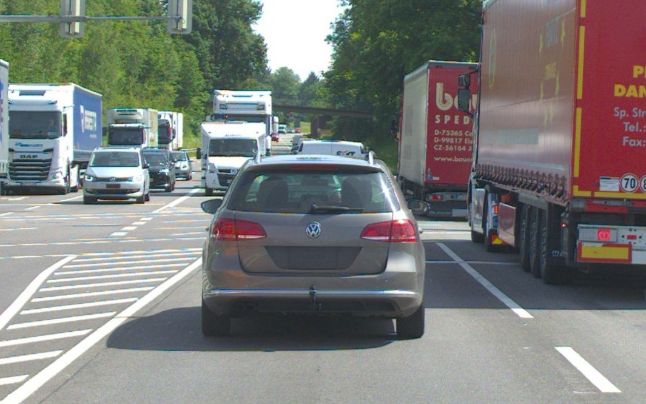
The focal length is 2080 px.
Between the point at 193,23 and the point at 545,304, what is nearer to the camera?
the point at 545,304

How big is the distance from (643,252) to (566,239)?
3.12 meters

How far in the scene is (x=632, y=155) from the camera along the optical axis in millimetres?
20984

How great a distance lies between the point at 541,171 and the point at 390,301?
11180mm

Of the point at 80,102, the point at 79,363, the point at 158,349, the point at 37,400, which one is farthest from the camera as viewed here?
the point at 80,102

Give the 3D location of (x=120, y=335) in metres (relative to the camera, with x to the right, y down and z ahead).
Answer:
(-1.64, 1.07, 16.85)

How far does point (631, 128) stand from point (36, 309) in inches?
244

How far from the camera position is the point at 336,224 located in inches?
602

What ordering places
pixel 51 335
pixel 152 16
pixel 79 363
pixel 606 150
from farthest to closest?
pixel 152 16
pixel 606 150
pixel 51 335
pixel 79 363

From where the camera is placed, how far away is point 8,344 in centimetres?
1623

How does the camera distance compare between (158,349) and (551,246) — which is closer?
(158,349)

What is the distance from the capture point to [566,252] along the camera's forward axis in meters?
24.2

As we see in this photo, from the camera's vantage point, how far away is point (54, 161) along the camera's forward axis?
2944 inches

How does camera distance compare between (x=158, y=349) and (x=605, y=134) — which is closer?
(x=158, y=349)

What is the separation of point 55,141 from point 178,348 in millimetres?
59516

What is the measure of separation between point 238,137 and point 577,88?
5101 centimetres

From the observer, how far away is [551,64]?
2587cm

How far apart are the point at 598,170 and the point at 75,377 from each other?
8.47 m

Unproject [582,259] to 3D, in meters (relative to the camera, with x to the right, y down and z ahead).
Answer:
(2.93, 0.65, 23.45)

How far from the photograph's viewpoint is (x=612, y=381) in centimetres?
1367

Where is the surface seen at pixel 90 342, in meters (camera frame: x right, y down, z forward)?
(-1.81, 1.09, 16.26)

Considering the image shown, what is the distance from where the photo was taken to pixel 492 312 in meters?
19.5

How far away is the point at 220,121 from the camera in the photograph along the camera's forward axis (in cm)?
7345
